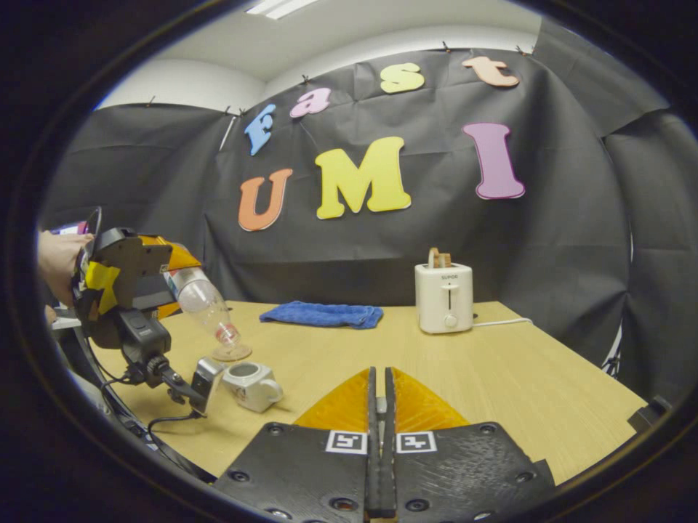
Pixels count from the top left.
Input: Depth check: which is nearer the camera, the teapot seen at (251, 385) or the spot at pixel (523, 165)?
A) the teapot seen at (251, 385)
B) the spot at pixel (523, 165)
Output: A)
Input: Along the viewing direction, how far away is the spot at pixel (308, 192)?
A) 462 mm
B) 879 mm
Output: B)
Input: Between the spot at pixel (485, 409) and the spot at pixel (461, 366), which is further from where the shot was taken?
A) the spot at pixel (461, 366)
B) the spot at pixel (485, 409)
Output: A)
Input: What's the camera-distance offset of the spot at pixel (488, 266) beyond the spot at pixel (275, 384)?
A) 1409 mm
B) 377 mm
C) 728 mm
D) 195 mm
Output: B)
